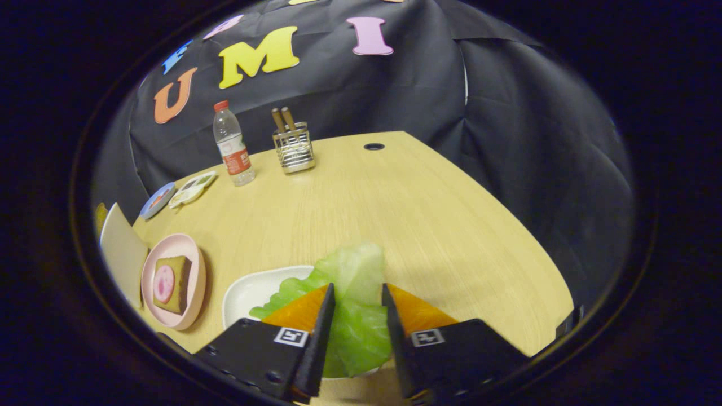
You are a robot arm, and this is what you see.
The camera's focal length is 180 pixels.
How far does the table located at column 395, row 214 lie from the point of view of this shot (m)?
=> I'd estimate 0.265 metres.
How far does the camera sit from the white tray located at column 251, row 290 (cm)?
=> The white tray located at column 251, row 290 sits about 15.0 centimetres away.
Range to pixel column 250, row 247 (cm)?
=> Pixel column 250, row 247 sits about 21.3 centimetres away.
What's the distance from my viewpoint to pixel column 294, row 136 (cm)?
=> Depth: 32.5 centimetres.
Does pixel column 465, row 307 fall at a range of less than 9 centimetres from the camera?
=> Nope.
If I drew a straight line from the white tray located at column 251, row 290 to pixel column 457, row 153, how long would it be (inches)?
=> It's about 36.8 inches.
